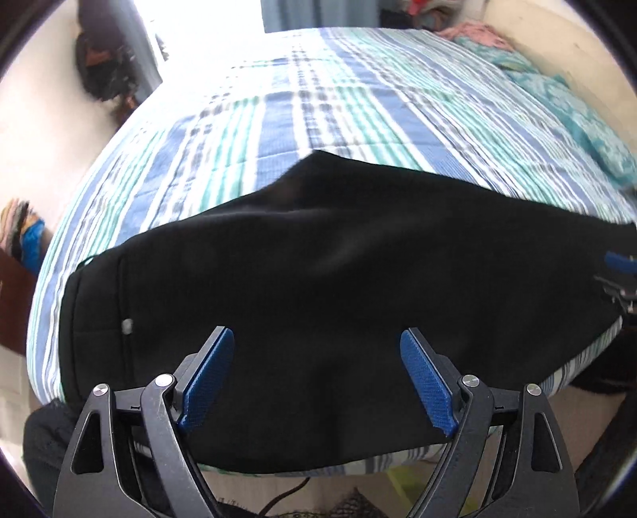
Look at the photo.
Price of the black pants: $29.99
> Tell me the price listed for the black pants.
$29.99
> What's the distance from my viewpoint to the surface at (490, 226) (mm)? Digits only.
199
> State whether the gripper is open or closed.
It is open.
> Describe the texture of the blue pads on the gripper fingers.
The blue pads have a ridged, textured surface.
> Estimate depth: the small silver button located at (127, 326). Measure in mm. Digits only.
172
> What's the z-distance of the surface at (210, 301) from the camera (mm)? Digits only.
179
> Is the distance from the camera to the surface at (254, 121) greater than the distance to the surface at (243, 435)?
Yes
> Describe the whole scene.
A pair of black pants is laid out across a bed with a striped cover in blue, green and white. Some bunched-up fabric lies at the far right of the bed, and other items are around the edges of the room. Two dark gripper fingers with blue pads reach in from the bottom of the view.
